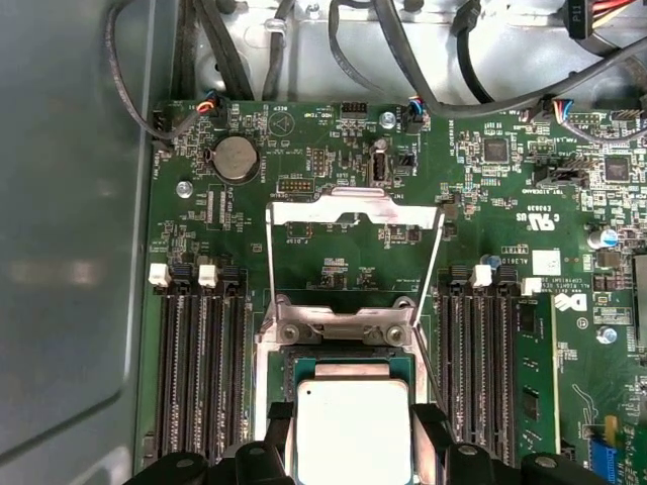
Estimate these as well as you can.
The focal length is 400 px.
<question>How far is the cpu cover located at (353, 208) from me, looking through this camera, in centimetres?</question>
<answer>13.4</answer>
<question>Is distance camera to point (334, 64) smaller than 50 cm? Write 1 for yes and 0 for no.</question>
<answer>1</answer>
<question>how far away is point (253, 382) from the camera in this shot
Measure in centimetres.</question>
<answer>17.7</answer>
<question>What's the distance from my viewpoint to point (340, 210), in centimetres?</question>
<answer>13.5</answer>
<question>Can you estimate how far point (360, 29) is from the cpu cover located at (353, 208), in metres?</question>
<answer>0.128</answer>
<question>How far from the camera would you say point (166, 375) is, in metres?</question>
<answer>0.175</answer>
